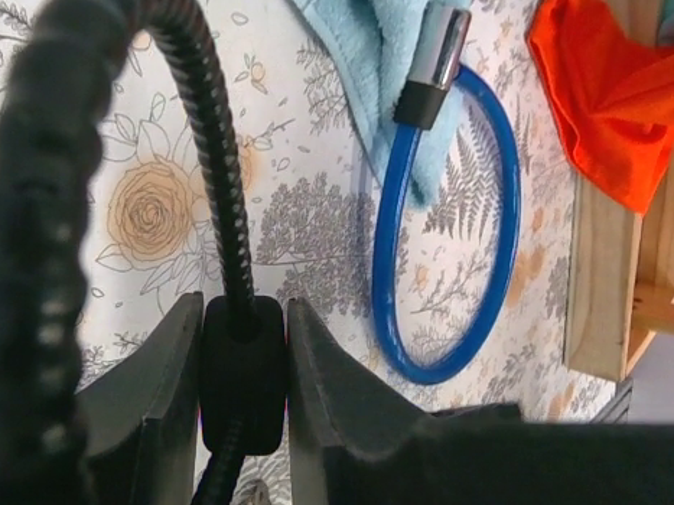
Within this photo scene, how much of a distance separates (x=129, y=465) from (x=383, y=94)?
0.893ft

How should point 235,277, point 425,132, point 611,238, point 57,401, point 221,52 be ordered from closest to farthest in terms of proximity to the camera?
1. point 57,401
2. point 235,277
3. point 221,52
4. point 425,132
5. point 611,238

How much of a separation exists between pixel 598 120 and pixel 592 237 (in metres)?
0.122

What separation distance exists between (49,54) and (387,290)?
12.04 inches

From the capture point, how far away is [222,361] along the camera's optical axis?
123mm

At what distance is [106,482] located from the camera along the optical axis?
52mm

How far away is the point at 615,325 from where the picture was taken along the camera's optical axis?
620 mm

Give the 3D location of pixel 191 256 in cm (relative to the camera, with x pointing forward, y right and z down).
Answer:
(24.9, -6.0, 0.1)

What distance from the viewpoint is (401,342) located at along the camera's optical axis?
375 mm

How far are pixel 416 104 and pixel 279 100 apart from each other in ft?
0.249

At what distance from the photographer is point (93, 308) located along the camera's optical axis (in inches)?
8.48

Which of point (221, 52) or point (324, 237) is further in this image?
point (324, 237)

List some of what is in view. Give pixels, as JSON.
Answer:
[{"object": "black ribbed cable", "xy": [217, 162]}]

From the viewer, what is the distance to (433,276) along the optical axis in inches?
16.36

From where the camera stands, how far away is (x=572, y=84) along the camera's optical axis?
0.504 metres

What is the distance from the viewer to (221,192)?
96 millimetres

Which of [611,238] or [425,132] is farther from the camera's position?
[611,238]

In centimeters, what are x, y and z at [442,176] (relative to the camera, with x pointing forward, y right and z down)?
(40.0, 6.5, -4.8)
